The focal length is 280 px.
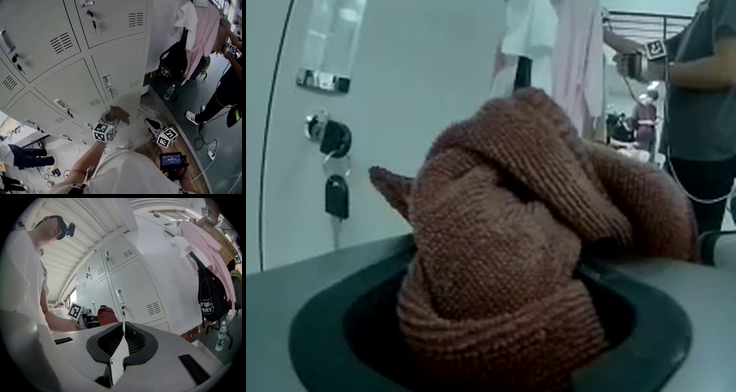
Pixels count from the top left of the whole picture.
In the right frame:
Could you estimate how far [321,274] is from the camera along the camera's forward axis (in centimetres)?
7.8

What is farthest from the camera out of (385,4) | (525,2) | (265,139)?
(525,2)

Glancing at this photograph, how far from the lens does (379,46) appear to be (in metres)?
0.184

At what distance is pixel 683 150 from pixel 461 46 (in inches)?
37.15

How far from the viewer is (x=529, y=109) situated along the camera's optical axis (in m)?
0.085

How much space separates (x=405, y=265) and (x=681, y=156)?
108.7 centimetres

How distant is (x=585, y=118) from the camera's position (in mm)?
935

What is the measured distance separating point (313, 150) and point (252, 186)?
0.150 ft

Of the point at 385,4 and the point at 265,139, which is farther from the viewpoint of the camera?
the point at 385,4

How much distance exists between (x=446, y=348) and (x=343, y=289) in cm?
3.1

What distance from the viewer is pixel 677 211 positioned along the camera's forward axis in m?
0.090

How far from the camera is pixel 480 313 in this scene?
0.075 metres

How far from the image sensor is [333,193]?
17.4 centimetres

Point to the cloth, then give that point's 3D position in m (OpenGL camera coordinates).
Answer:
[520,249], at (0.008, -0.014, -0.077)

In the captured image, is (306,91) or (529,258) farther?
(306,91)

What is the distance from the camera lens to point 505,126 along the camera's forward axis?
84 mm

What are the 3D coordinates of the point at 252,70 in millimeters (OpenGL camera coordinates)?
(-132, 58, -112)

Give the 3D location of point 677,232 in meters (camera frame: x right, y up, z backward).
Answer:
(0.063, -0.016, -0.090)
